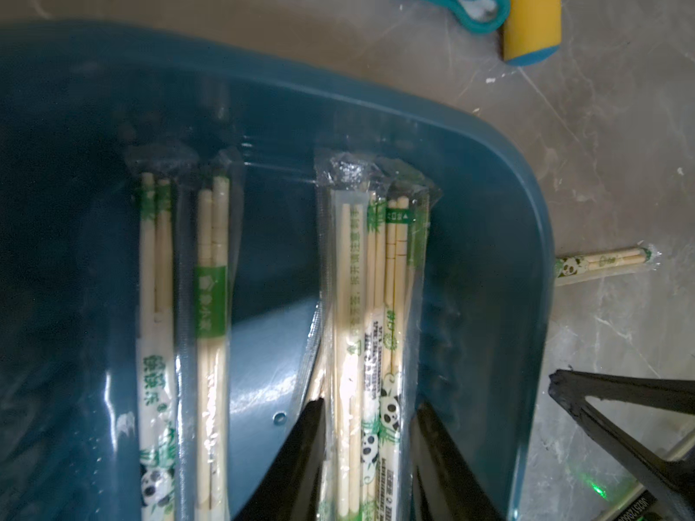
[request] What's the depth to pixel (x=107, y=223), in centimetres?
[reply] ~10.6 centimetres
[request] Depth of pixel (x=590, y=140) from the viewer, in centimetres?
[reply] ~18.1 centimetres
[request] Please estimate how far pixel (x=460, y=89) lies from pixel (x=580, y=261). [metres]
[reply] ~0.138 metres
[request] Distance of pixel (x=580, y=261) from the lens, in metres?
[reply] ~0.189 metres
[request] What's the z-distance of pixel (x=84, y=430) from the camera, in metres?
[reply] ~0.111 metres
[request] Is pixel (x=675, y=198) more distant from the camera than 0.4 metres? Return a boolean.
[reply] false
